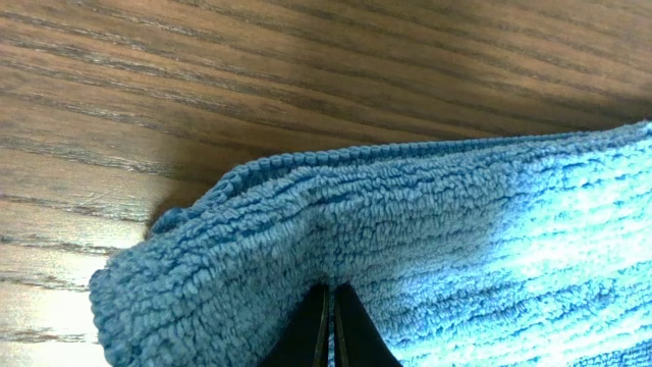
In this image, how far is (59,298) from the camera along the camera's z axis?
0.08 m

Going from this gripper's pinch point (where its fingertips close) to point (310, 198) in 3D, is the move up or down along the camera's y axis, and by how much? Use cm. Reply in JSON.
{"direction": "up", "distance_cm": 3.0}

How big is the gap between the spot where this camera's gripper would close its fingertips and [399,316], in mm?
25

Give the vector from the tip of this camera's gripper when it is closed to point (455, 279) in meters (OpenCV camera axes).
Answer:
(0.041, -0.003, 0.010)

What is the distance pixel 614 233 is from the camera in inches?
4.64

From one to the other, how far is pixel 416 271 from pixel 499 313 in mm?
38

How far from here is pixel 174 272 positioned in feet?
0.23

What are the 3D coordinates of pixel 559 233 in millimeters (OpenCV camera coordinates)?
(78, 17, 111)

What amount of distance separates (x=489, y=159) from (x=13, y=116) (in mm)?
121

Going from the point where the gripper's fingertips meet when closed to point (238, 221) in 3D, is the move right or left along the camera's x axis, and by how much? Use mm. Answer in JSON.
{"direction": "left", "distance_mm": 20}

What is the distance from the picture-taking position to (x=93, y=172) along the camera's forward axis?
79mm

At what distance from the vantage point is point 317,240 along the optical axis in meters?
0.09

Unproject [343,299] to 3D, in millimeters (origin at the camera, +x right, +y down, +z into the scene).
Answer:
(4, 28, 81)

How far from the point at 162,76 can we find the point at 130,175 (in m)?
0.03

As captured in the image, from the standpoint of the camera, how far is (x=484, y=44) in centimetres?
9.9

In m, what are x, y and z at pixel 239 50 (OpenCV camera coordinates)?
(-0.022, -0.034, 0.083)

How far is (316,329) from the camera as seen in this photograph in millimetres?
67

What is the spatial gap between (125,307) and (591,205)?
5.49 inches

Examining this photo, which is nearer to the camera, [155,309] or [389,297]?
[155,309]

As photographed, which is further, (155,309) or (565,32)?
(565,32)

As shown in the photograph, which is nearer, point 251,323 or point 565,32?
point 251,323

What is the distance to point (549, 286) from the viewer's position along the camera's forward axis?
4.58 inches

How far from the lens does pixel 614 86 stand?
0.376 ft

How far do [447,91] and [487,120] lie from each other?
0.02m

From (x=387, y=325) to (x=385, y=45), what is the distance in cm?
8.2
